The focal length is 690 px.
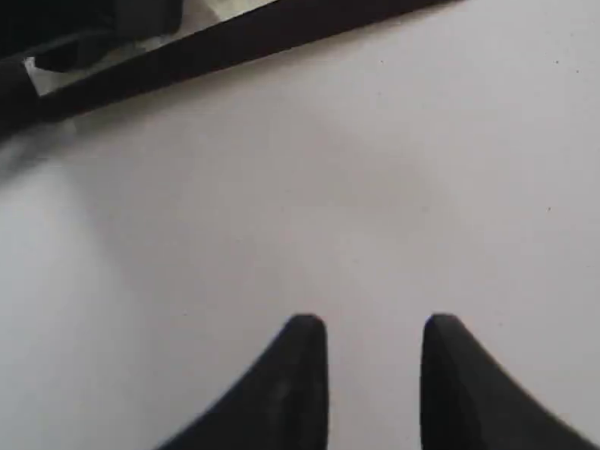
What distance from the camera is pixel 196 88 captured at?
0.32 m

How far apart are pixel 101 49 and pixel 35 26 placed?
5.6 centimetres

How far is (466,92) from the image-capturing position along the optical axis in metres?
0.28

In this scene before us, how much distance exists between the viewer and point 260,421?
0.267ft

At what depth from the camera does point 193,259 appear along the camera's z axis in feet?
1.01

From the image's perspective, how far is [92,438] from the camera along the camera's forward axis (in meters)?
0.30

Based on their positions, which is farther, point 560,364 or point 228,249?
point 228,249

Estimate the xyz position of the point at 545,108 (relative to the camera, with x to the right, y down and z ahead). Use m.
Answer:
(0.098, -0.047, 0.267)

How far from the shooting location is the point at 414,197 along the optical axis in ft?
0.91

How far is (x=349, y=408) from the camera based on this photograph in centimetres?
27.0

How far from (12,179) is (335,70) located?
6.49 inches

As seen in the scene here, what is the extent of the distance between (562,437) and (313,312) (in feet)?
0.69

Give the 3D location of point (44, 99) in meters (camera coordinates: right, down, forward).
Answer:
(-0.124, -0.061, 0.351)

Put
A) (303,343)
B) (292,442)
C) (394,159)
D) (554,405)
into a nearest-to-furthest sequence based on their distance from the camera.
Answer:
(292,442), (303,343), (554,405), (394,159)

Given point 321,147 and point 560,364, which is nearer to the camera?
point 560,364

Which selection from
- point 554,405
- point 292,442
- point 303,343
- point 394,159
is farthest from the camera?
point 394,159

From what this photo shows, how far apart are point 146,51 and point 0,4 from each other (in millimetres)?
75

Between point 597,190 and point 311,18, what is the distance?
14.0 cm

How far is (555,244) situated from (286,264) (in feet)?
0.36

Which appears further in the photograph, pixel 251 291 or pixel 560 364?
pixel 251 291

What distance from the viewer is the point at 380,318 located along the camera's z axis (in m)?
0.27

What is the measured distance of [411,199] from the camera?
0.28 m

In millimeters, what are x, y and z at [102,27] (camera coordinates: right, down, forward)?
(-80, -81, 291)
